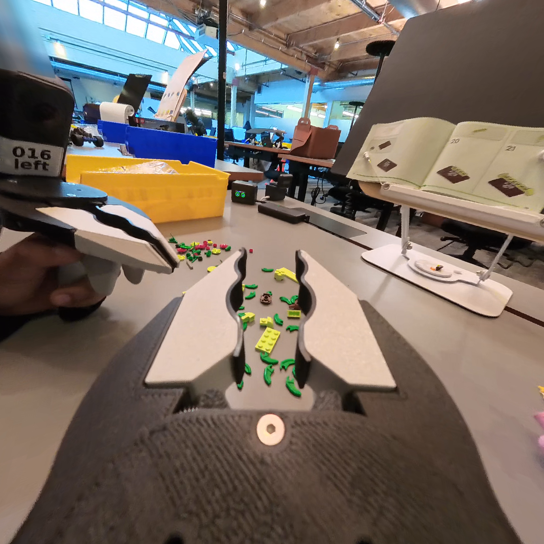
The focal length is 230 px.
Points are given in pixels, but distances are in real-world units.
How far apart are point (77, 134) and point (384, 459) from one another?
1380 millimetres

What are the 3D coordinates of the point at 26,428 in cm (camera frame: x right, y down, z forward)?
(-16.0, 10.2, 14.9)

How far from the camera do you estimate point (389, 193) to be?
378mm

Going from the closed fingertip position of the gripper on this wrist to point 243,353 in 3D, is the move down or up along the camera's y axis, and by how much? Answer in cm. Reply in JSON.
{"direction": "down", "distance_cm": 4.3}

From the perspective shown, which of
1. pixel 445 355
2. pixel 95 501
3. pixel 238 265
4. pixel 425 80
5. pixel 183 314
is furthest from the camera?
pixel 425 80

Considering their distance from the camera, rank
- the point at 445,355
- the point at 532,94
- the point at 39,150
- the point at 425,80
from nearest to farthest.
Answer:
1. the point at 39,150
2. the point at 445,355
3. the point at 532,94
4. the point at 425,80

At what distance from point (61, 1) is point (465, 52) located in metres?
7.871

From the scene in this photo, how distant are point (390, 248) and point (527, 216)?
0.862ft

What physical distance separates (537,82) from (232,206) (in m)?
0.599

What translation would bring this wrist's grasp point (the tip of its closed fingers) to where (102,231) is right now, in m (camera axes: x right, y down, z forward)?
(-0.118, -0.014, 0.006)

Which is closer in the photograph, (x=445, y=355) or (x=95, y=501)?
(x=95, y=501)

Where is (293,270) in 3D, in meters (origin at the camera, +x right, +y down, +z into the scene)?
(0.035, -0.003, 0.383)

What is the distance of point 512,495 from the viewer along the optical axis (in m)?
0.149

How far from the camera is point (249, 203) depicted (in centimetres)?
71.4

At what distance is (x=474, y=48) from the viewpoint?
0.337m

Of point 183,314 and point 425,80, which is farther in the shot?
point 425,80

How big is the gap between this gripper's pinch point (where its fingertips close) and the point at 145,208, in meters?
0.407

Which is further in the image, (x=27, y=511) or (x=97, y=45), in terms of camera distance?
(x=97, y=45)

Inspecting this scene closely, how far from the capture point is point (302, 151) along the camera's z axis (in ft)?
7.557

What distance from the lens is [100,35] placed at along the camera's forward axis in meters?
4.888

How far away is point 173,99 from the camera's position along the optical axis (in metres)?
1.179

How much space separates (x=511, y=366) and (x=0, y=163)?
51.5 cm

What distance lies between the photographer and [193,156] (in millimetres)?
827

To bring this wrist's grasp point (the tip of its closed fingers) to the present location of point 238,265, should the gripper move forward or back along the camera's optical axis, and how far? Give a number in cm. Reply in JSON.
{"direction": "back", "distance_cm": 3.6}

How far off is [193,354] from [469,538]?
0.223 feet

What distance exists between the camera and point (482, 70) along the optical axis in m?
0.325

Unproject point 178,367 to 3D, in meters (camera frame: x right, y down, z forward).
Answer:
(-0.028, 0.028, 0.067)
